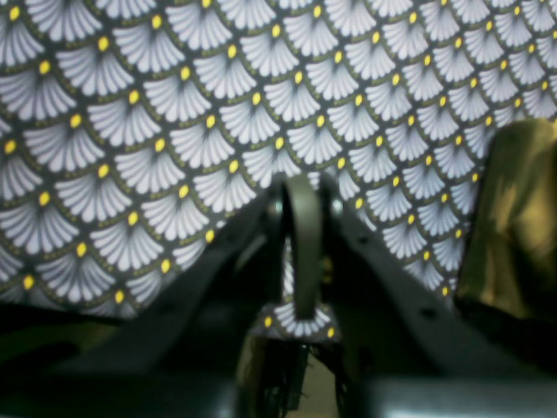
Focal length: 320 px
Please tell me the depth of the spot at pixel (x=470, y=312) as seen from the camera.
I'd say 7.8 inches.
what depth is the spot at pixel (x=287, y=19) at
It's about 6.9 inches away.
How far is the spot at pixel (x=470, y=312) away from the spot at pixel (x=162, y=212)?
About 7.9 inches.
What is the distance between the camera and the spot at pixel (x=239, y=42)?
The camera is 6.8 inches from the spot at pixel (x=239, y=42).
How far is the spot at pixel (x=162, y=212) from me, looking through this camera?
6.5 inches or so.
Say how far the spot at pixel (x=239, y=42) is from the spot at pixel (x=333, y=206).
About 4.8 inches.
